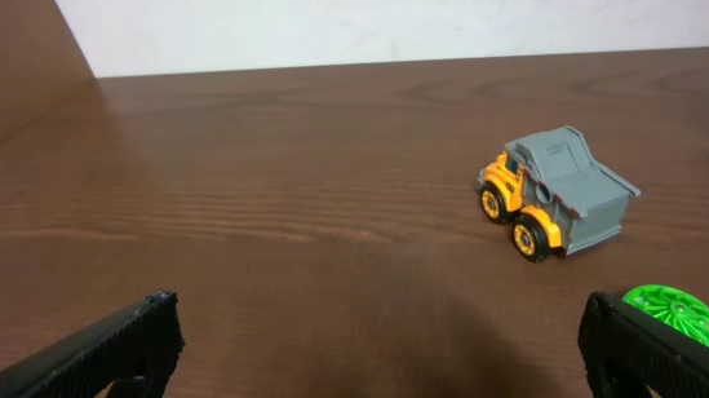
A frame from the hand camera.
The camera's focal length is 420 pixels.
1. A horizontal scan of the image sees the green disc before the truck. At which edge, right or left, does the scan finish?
left
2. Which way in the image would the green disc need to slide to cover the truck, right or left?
left
